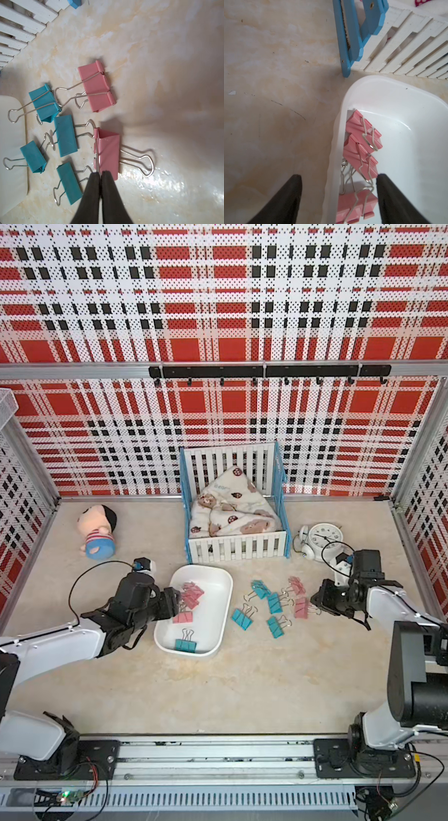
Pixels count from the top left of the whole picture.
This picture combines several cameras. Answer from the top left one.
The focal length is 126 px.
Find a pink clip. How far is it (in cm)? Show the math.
Pixel: (108, 153)
Opposite edges: (95, 153), (119, 154)
Size in the image = √((119 − 95)² + (154 − 153)²) = 24 px
Real size ≈ 2.7 cm
Distance = focal length × real size ÷ size in the image = 126 × 2.7 ÷ 24 = 14.2 cm
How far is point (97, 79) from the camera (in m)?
0.141
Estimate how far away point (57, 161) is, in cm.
21.6
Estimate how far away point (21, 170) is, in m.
0.260
